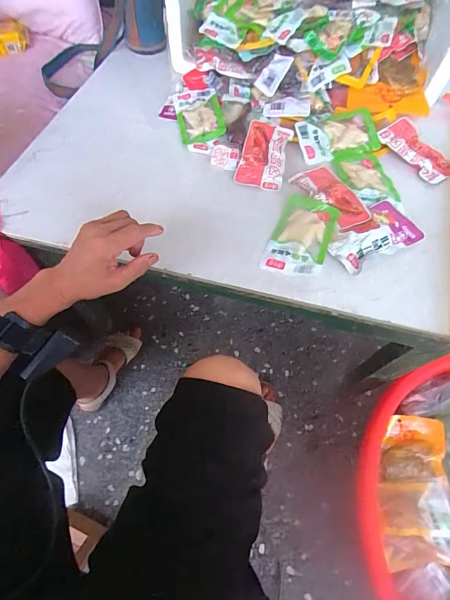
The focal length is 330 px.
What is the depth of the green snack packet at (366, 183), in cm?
54.5
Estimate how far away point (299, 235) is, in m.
0.471
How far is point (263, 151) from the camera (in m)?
0.553
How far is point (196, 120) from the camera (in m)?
0.601
